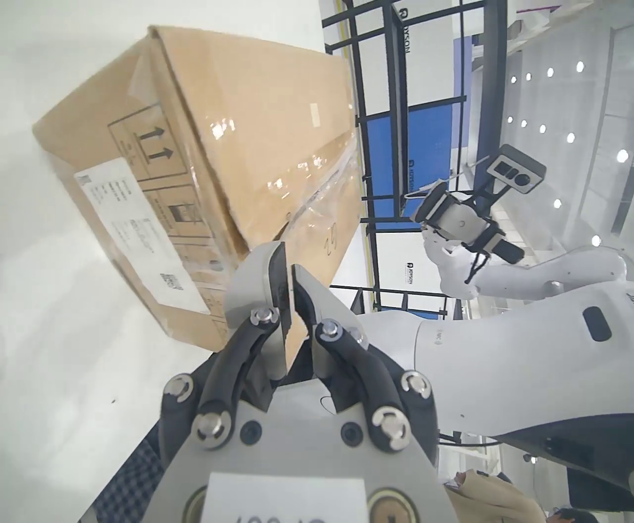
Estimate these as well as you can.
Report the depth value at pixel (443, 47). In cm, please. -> roughly 210.8cm
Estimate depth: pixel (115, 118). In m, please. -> roughly 0.115m
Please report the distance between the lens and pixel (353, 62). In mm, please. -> roughly 2440mm
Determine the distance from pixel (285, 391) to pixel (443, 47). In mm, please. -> roughly 3173mm
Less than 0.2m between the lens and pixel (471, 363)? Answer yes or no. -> no
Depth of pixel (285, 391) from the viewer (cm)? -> roughly 63.7cm
